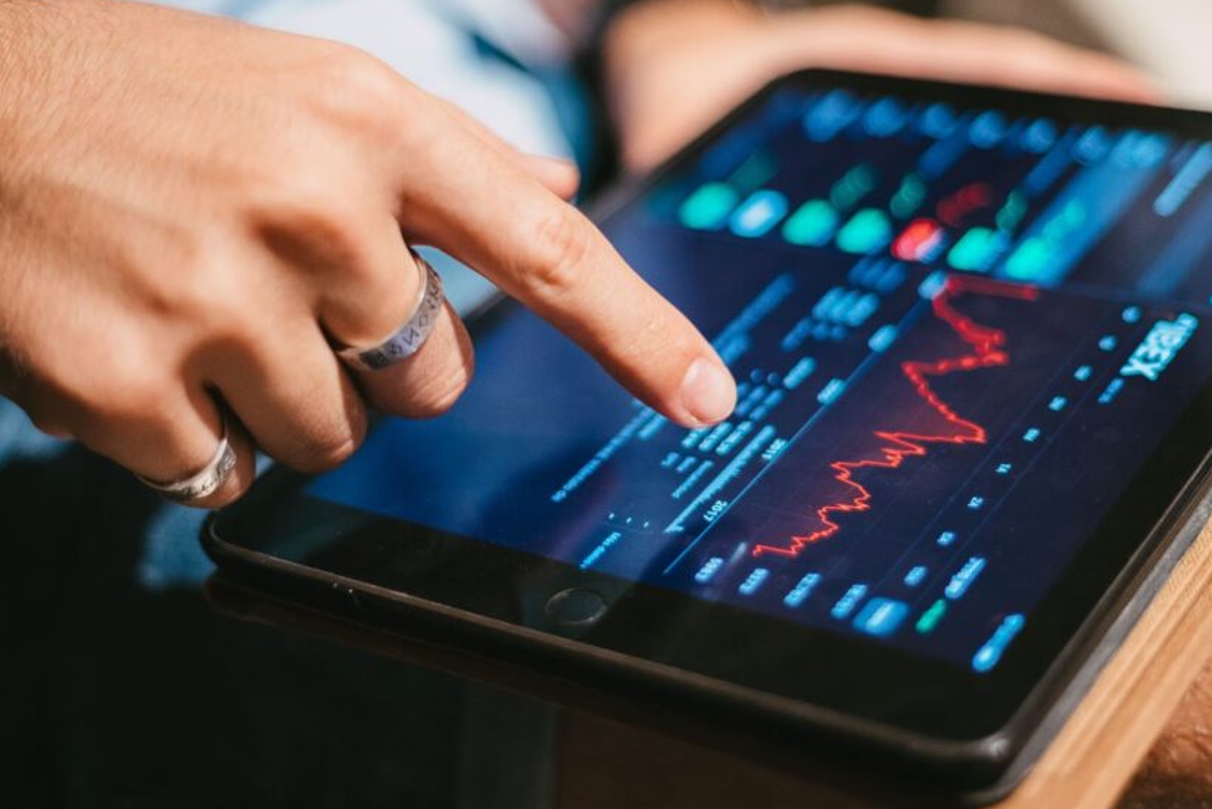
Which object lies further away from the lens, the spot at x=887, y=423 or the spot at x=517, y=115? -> spot at x=517, y=115
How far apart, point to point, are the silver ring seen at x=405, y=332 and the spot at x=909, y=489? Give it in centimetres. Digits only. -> 8.9
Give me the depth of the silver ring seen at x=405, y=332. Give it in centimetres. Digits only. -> 34.3
